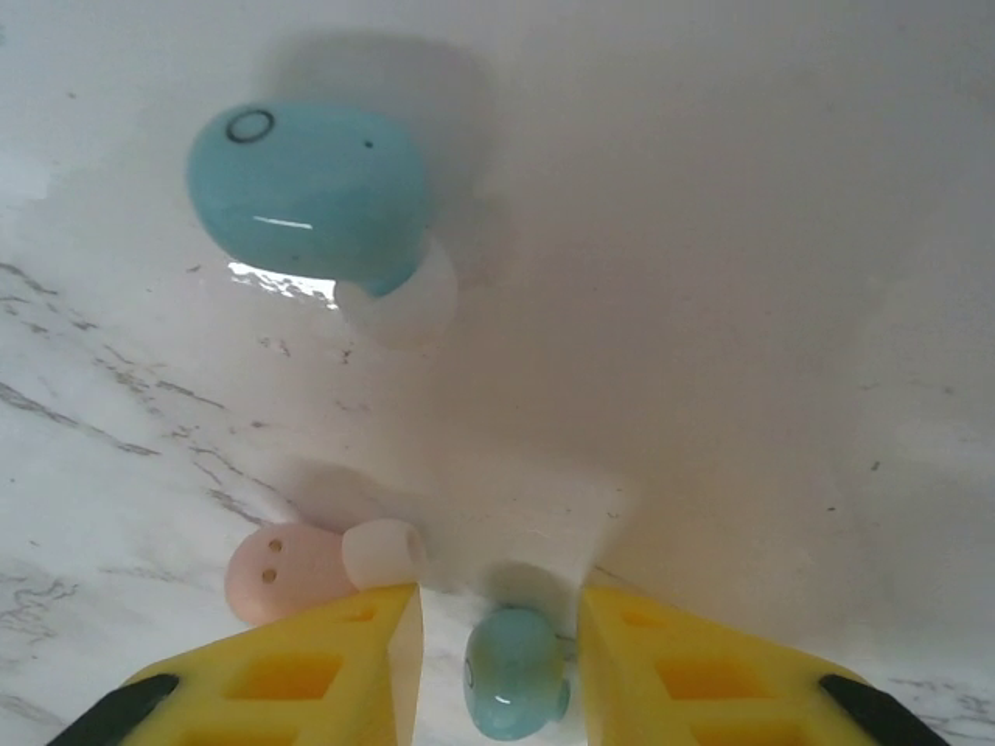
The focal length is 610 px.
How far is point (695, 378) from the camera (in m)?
0.067
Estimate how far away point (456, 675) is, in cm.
11.0
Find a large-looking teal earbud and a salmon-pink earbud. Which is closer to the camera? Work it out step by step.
Large-looking teal earbud: at (311, 187), depth: about 4.9 cm
Salmon-pink earbud: at (285, 572), depth: about 8.7 cm
Comparison: 4.9 < 8.7
Answer: large-looking teal earbud
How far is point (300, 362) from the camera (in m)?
0.077
